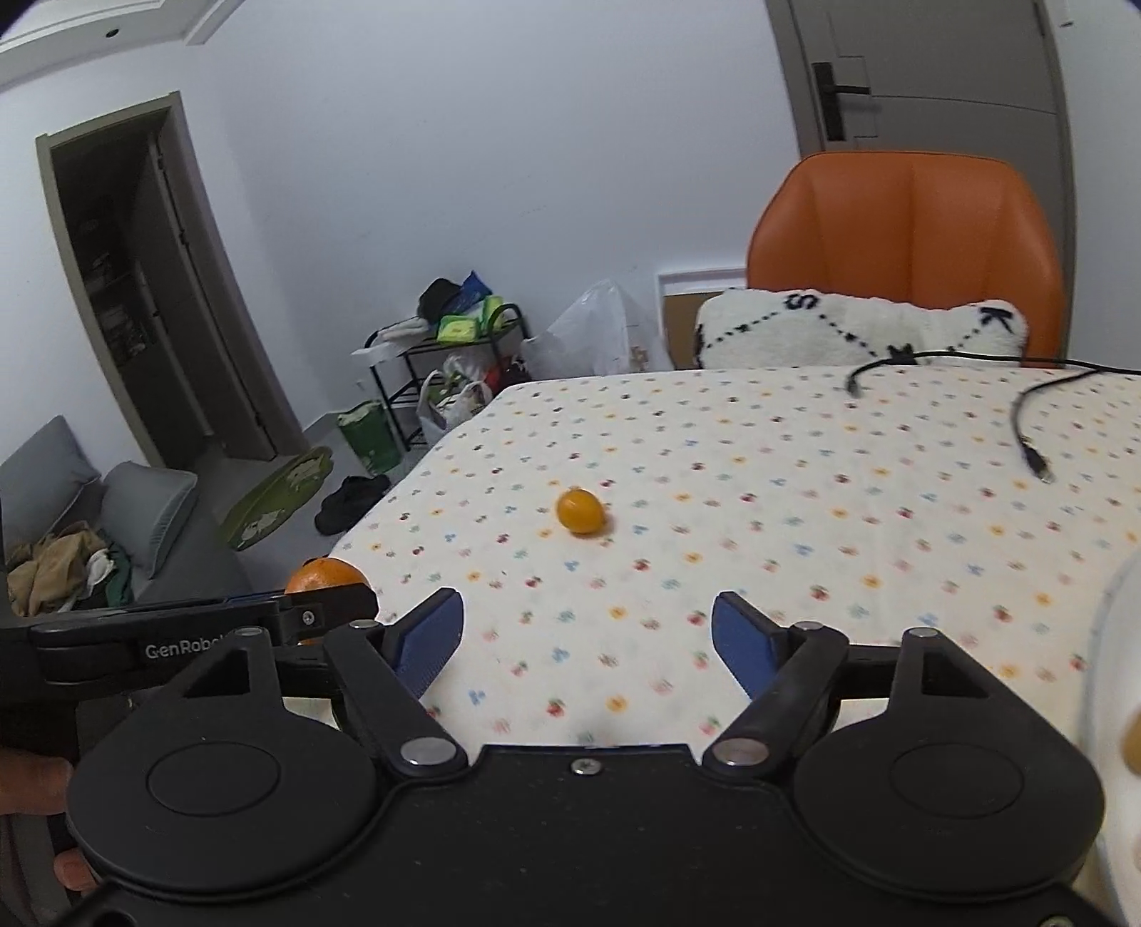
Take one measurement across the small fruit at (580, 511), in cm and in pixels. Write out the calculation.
True size ≈ 2.8 cm
Endpoints: (561, 496), (601, 529)
Size in the image = √((601 − 561)² + (529 − 496)²) = 52 px
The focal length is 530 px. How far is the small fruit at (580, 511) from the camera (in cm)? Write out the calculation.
Depth = focal length × true size ÷ size in the image = 530 × 2.8 ÷ 52 = 28.5 cm
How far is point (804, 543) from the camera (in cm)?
24.6
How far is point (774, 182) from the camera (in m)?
1.304
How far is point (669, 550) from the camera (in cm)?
26.7
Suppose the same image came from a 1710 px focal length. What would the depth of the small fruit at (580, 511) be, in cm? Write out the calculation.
Depth = focal length × true size ÷ size in the image = 1710 × 2.8 ÷ 52 = 92.1 cm
